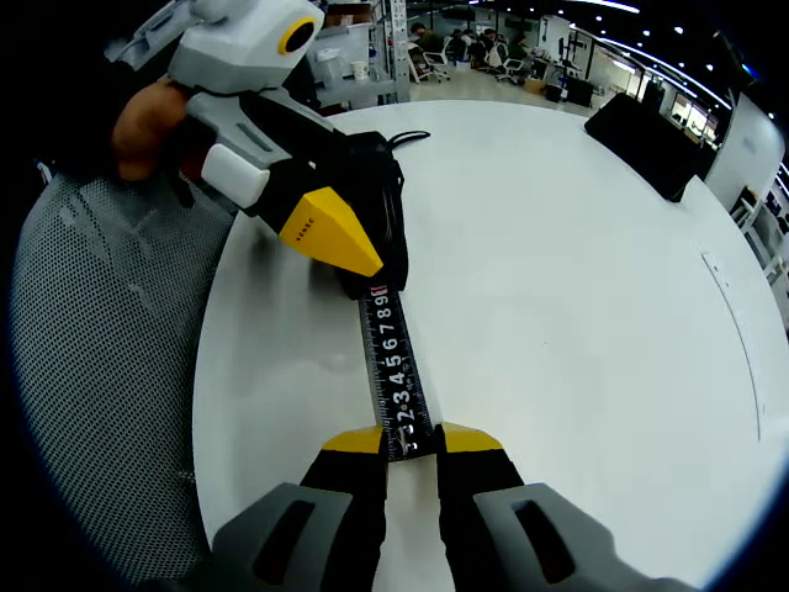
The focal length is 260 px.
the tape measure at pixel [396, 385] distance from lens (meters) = 0.121
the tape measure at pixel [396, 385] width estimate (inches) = 0.9
